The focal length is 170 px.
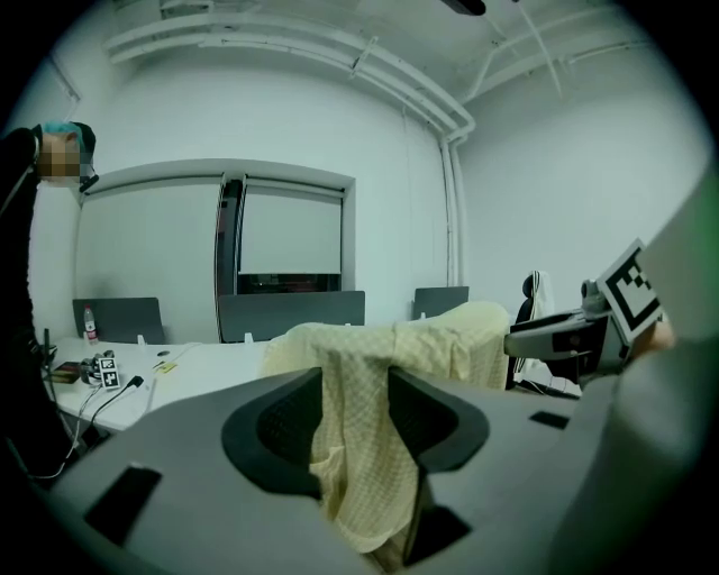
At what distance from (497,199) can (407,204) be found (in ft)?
3.286

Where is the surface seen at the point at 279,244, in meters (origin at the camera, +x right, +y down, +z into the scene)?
(-0.524, -0.272, 1.024)

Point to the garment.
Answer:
[439,344]

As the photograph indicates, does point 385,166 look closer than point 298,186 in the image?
No

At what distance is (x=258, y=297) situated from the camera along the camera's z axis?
0.765m

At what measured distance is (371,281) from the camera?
1153 mm

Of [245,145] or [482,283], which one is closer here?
[245,145]

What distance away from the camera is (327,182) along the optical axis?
1069 mm

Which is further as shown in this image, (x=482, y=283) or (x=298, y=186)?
(x=482, y=283)

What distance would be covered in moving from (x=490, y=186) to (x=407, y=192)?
98.0 cm

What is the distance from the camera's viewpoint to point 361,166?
106.5 cm

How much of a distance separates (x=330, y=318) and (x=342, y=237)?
0.615 metres

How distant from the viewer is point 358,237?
1.087m

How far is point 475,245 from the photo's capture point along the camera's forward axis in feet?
5.113

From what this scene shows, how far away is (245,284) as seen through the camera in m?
0.962

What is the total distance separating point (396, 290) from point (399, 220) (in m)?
0.543

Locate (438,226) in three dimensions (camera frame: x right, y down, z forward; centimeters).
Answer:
(75.4, -57.4, 149.2)

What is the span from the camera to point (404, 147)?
4.124 feet
